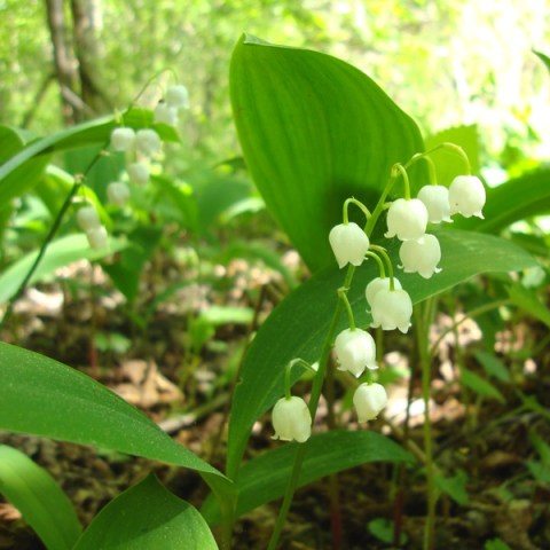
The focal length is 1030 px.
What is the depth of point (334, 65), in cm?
20.3
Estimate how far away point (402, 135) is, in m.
0.217
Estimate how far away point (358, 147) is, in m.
0.219
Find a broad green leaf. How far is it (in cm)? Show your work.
Location: (319, 312)
Edge pixels: (234, 394), (493, 236)
Apparent span = √((493 - 234)² + (394 - 236)²) = 303 px
Physical span ≈ 6.2 cm
Depth = focal length × physical span / apparent span = 1030 × 6.2 / 303 = 21.1 cm
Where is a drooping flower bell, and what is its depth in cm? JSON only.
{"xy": [355, 351], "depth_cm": 18.4}
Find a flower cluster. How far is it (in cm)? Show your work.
Location: (385, 285)
Edge pixels: (303, 439), (454, 146)
Apparent span = √((454 - 303)² + (439 - 146)²) = 330 px
Physical span ≈ 6.0 cm
Depth = focal length × physical span / apparent span = 1030 × 6.0 / 330 = 18.7 cm
